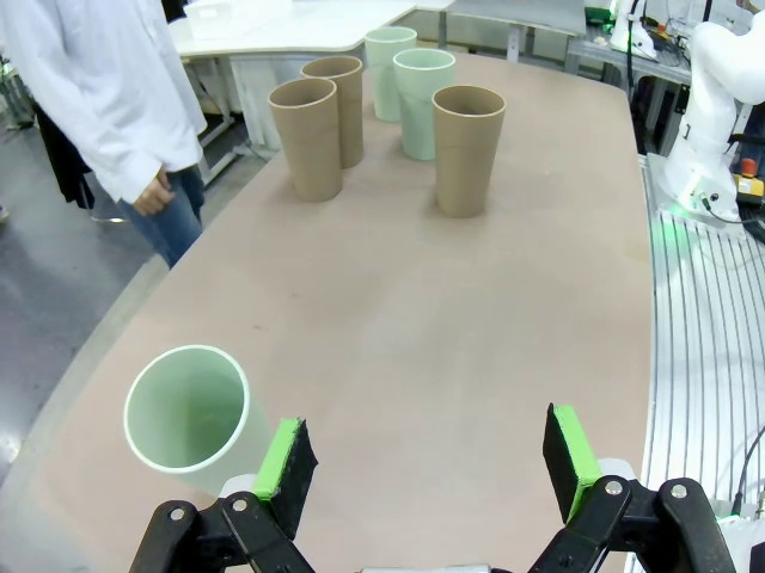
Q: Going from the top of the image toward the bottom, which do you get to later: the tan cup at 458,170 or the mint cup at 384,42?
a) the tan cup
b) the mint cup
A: a
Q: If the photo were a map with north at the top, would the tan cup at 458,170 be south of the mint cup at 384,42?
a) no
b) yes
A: b
